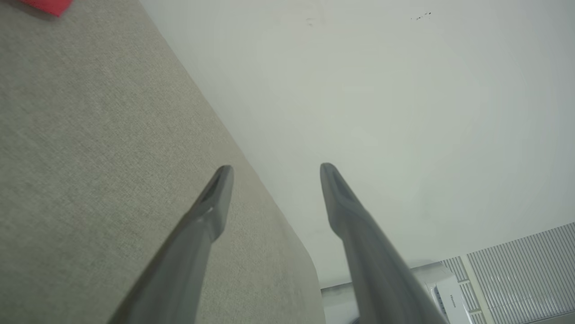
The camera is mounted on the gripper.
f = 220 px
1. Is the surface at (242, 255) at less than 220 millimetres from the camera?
No.
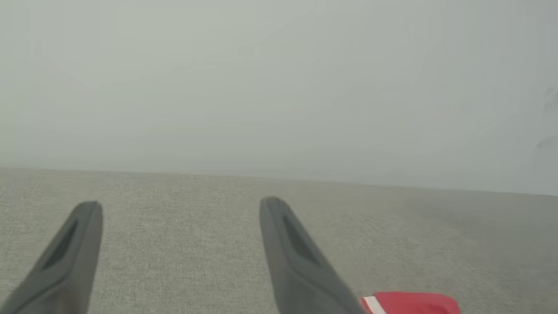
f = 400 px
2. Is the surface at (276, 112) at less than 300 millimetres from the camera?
No.
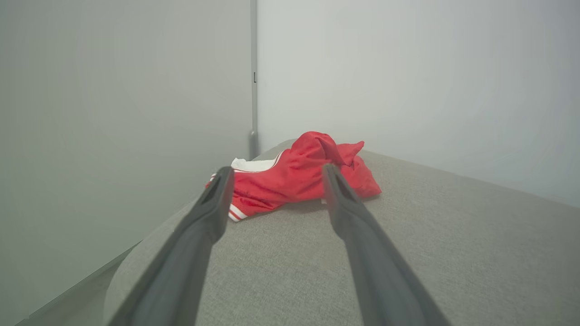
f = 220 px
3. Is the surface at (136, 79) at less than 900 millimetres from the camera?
Yes.
